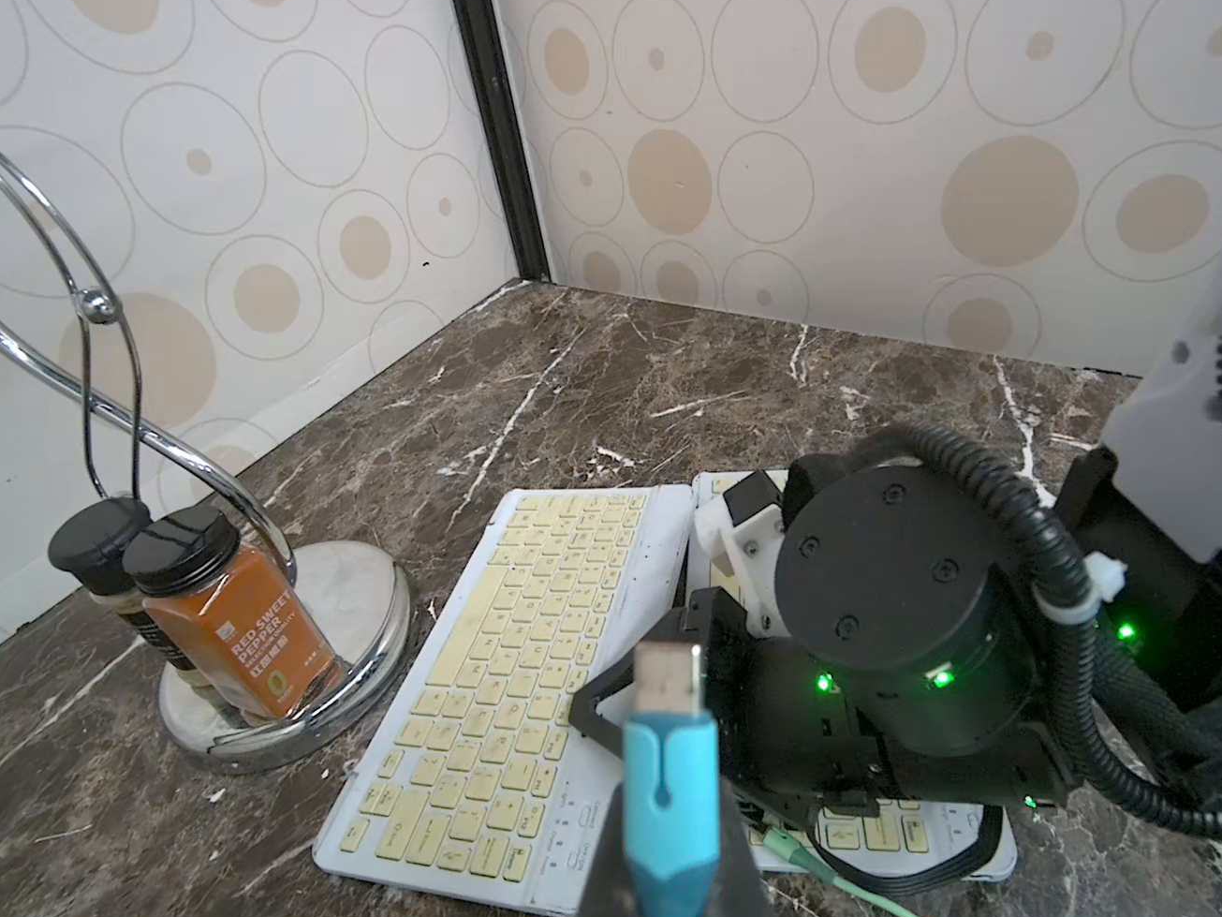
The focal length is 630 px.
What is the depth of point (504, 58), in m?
0.698
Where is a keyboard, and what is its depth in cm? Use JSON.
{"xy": [477, 795], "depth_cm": 31.0}
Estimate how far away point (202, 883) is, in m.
0.299
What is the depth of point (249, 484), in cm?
53.0
